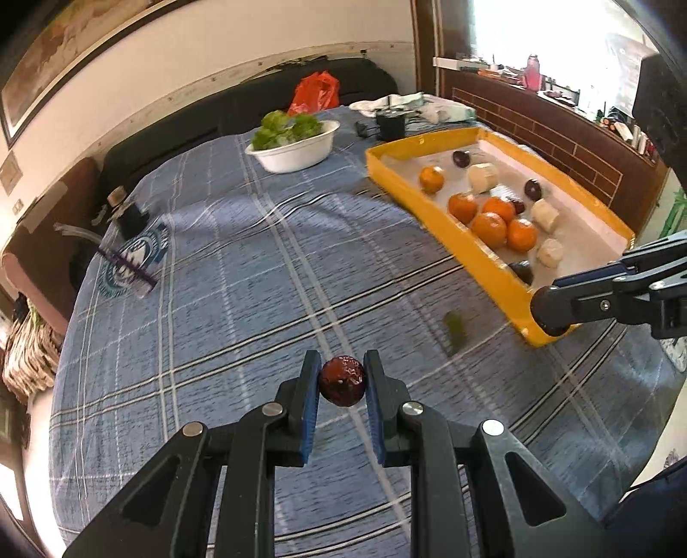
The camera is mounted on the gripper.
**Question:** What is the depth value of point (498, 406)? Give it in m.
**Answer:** Looks like 0.149m.

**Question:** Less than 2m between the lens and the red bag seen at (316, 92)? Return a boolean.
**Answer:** True

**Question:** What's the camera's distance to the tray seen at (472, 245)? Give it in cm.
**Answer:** Close to 20.0cm.

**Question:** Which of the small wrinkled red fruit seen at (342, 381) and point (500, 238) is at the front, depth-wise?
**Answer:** It's the small wrinkled red fruit seen at (342, 381).

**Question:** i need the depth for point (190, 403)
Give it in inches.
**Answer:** 7.0in from the camera.

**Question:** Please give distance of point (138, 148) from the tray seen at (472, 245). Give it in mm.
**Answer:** 1756mm or so.

